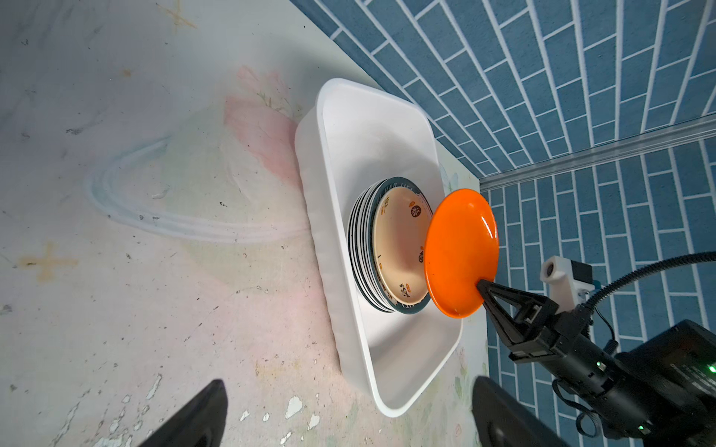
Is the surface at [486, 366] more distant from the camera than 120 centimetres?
No.
